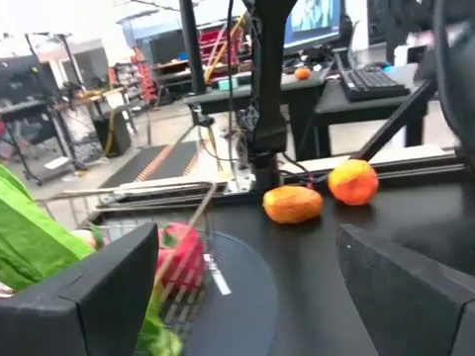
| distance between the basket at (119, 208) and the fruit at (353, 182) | 46 centimetres |
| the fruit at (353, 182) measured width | 7 centimetres |
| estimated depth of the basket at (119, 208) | 68 centimetres |
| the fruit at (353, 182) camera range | 50 centimetres |
